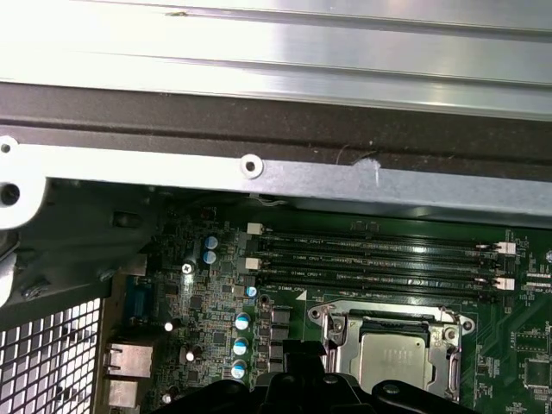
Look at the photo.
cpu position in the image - (392, 362)
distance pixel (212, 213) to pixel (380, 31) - 0.179 meters
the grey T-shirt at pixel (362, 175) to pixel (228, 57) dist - not in the image
